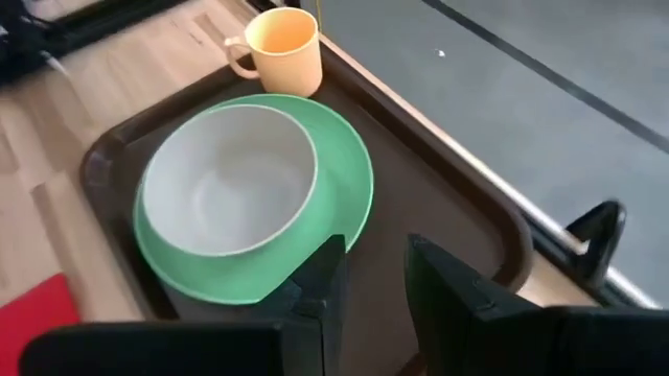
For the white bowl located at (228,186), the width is 16.7 cm.
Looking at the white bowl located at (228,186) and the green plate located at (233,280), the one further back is the white bowl.
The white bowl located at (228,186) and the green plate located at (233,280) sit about 11.2 cm from each other.
